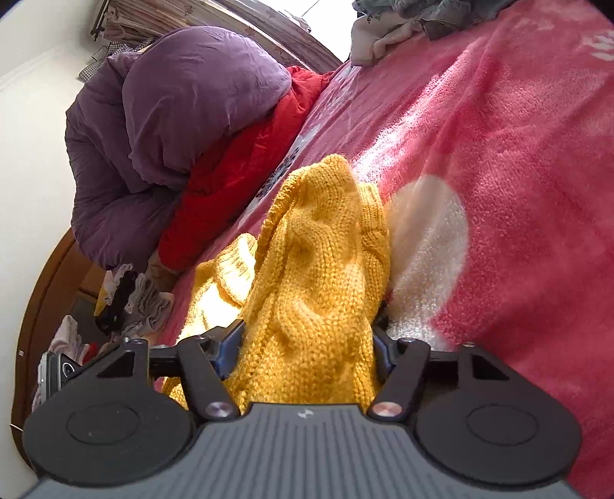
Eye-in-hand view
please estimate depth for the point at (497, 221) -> 0.109 metres.
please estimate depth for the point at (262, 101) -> 0.576 metres.
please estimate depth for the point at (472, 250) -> 0.116 metres.
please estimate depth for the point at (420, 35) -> 0.341 metres.
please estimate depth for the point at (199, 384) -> 0.066 metres.
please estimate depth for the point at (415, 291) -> 0.133 metres.
